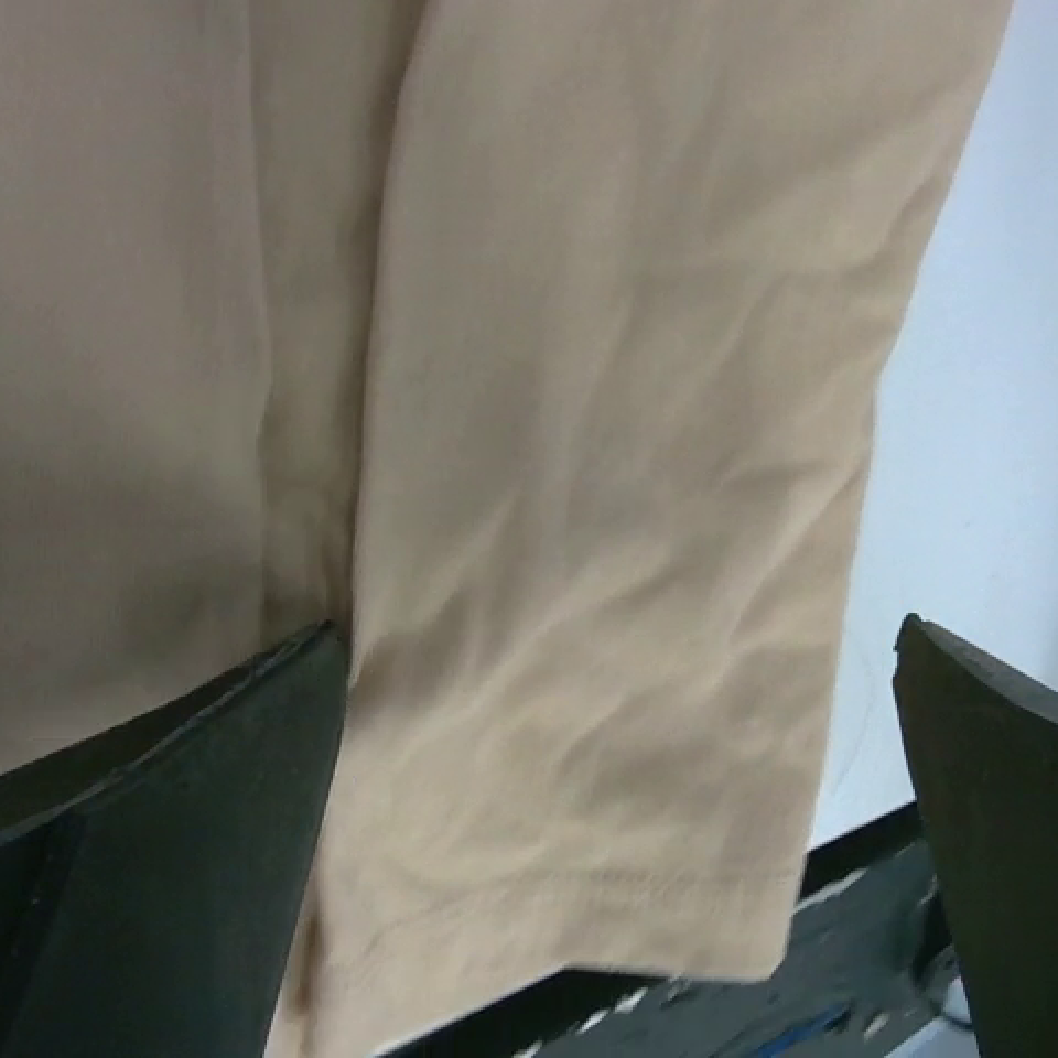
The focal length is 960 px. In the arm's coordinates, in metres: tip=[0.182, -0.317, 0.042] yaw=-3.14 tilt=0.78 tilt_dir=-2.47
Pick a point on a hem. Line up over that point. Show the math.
Hem: at (565, 937)
Where the gripper would land: (520, 582)
Offset right in the picture ≈ 0.003 m
Offset up in the picture ≈ -0.085 m
Picture right, in the arm's axes = (cos(yaw), sin(yaw)) = (cos(-3.14), sin(-3.14)) = (-1.000, -0.002)
Picture up, in the arm's axes = (-sin(yaw), cos(yaw)) = (0.002, -1.000)
Move = offset right * picture right + offset up * picture up = 0.003 * (-1.000, -0.002) + (-0.085) * (0.002, -1.000) = (-0.003, 0.085) m
Target = tip + move = (0.182, -0.317) + (-0.003, 0.085) = (0.179, -0.232) m
Distance to move = sqrt((-0.003)^2 + 0.085^2) = 0.085 m
Lined up before the move (within 0.02 m)? 0.085 >= 0.02, so no
